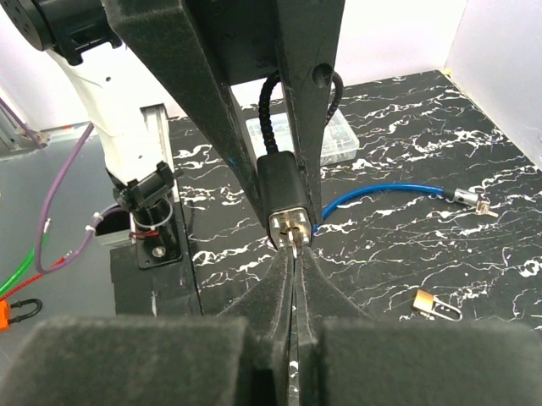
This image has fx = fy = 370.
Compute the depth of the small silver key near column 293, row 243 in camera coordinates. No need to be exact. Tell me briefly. Close to 14 cm.
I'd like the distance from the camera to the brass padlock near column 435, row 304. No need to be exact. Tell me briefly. Close to 54 cm.
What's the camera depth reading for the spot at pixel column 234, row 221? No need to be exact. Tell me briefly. 65 cm from the camera.
